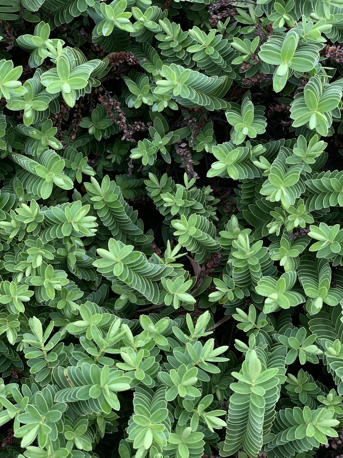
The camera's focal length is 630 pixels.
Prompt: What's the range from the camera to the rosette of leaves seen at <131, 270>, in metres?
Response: 0.546 m.

